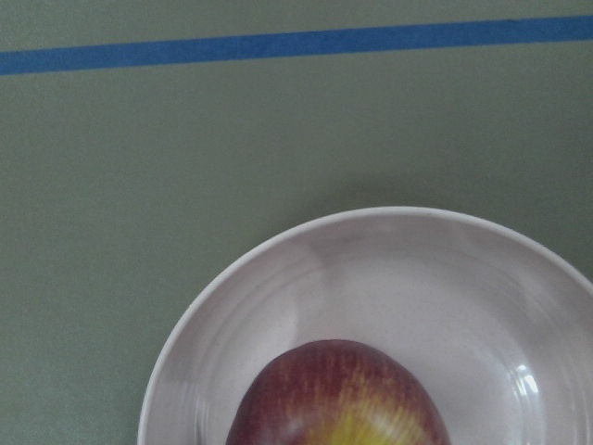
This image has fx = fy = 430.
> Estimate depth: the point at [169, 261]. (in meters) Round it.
0.19
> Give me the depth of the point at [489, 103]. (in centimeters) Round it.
18
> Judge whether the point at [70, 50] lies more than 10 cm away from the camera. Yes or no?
yes
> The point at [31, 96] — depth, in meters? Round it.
0.19
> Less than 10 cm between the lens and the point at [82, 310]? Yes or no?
no
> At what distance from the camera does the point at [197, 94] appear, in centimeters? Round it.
19
